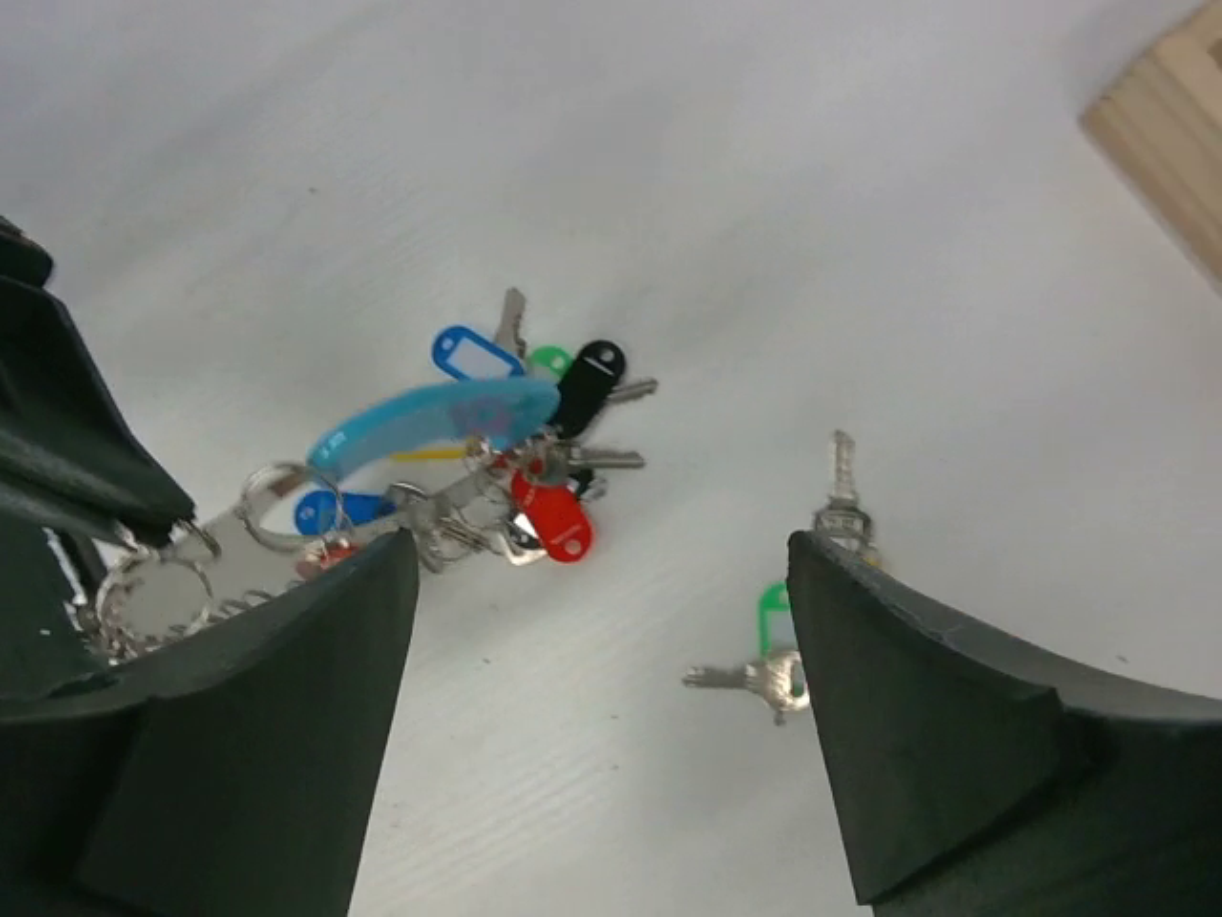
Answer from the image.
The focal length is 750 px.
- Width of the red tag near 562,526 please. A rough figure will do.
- About 2 centimeters.
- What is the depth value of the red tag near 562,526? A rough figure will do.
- About 32 centimeters.
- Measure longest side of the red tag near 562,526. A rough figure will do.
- About 4 centimeters.
